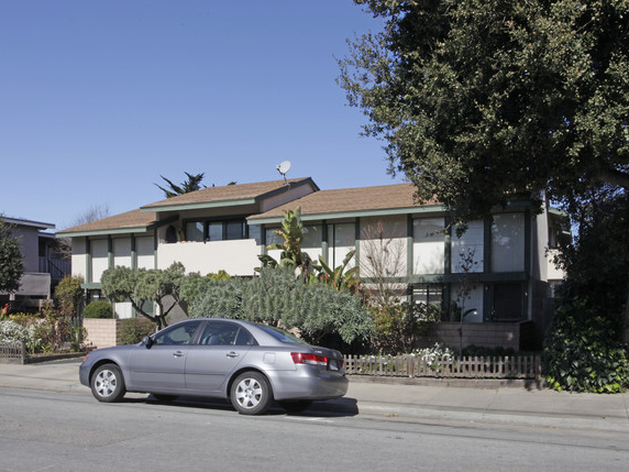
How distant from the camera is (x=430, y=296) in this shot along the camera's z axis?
20.4m

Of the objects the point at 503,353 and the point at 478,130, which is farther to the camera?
the point at 503,353

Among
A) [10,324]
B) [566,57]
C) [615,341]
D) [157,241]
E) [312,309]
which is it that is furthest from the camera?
[157,241]

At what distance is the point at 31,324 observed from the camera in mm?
20688

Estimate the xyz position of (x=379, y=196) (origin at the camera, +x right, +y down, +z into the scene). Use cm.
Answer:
(229, -138, 2250)

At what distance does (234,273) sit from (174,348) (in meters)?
12.8

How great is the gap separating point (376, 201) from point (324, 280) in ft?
15.3

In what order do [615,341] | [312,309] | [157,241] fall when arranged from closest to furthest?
1. [615,341]
2. [312,309]
3. [157,241]

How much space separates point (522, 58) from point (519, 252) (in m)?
10.1

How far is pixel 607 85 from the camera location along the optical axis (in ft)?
32.3

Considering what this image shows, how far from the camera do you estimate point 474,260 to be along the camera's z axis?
19.5 meters

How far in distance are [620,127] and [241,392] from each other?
7.04 meters

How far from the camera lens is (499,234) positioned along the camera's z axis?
19334 millimetres

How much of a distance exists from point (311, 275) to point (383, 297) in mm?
2068

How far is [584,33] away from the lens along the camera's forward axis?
32.5ft

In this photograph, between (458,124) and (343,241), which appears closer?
(458,124)

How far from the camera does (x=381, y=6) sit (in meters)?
12.4

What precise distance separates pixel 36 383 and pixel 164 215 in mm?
11817

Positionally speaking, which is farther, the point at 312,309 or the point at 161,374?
the point at 312,309

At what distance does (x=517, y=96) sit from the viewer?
10.8 meters

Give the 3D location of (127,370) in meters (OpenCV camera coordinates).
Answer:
(-3.17, 2.27, 10.89)

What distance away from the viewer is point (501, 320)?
19162 mm

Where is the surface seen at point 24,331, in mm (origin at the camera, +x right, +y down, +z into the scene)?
(-8996, 2971, 20000)
